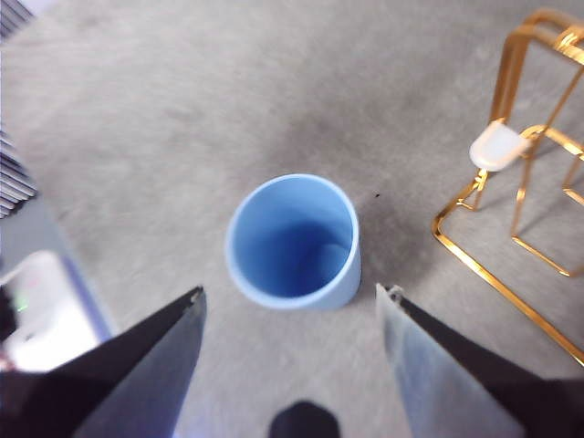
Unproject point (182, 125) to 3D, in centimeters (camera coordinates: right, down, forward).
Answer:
(-12.3, -9.8, 43.7)

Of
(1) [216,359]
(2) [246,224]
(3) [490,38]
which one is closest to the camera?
(2) [246,224]

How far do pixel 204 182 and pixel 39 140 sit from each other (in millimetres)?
237

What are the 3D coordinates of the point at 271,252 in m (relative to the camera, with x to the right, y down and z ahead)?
(-0.020, 0.025, 0.298)

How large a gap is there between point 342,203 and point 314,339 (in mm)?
128

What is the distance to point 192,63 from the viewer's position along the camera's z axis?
466 millimetres

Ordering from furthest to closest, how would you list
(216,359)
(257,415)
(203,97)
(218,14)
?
(218,14), (203,97), (216,359), (257,415)

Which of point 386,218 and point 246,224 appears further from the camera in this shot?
point 386,218

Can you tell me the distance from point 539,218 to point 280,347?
222mm

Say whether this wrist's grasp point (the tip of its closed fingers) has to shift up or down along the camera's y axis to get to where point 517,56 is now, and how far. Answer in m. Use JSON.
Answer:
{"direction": "up", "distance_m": 0.107}

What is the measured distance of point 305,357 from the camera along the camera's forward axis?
1.053ft

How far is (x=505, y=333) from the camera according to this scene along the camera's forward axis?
0.289 m

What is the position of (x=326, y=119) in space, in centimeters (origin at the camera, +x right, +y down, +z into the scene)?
(2.6, -9.4, 39.2)

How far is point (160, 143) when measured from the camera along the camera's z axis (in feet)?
1.432

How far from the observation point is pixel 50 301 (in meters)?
0.404

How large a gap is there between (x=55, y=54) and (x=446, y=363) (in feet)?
2.038

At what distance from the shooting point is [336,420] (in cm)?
29.9

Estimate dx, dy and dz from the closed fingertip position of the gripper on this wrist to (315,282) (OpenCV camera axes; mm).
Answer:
(13, 28, 204)

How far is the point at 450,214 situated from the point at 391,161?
0.069m

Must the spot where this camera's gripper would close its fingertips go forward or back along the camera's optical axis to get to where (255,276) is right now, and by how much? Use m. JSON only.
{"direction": "forward", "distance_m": 0.129}

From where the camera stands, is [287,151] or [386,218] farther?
[287,151]

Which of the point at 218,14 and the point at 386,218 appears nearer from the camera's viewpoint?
the point at 386,218

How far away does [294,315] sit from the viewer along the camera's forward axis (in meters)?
0.335

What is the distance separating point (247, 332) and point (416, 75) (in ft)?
0.908

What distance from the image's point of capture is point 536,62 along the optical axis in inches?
14.05

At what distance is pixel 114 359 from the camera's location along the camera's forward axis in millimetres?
84

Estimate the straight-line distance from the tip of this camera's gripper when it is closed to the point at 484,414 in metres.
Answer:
0.067
